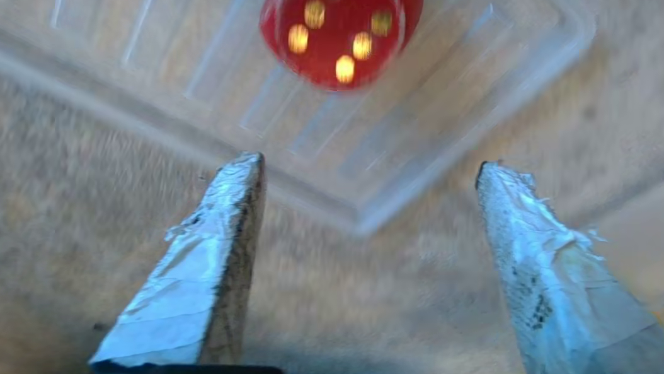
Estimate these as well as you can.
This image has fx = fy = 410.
Now determine: the red die at 341,26 or point 612,87, which is farther from the camera?
A. point 612,87 B. the red die at 341,26
-> A.
How far from point 328,171 is the red die at 341,26?
A. 0.19 m B. 0.12 m C. 0.08 m
-> B.
I'd like the distance from the camera to point 256,5.
A. 0.19 m B. 0.35 m
-> A.
What is the distance between point 295,52 and point 612,87, measured point to point?
A. 0.18 m B. 0.30 m
-> A.
Compute the depth of point 295,52 in camera coordinates.
A. 0.15 m B. 0.23 m
-> A.
Determine whether point 324,232 or point 328,171 is closer to the camera.
A. point 324,232 B. point 328,171
-> B.
In this picture, how far from the camera is point 38,363?
A. 0.45 m B. 0.65 m C. 0.31 m
-> A.
Let me know the depth of point 419,173.
A. 0.13 m B. 0.25 m
-> B.
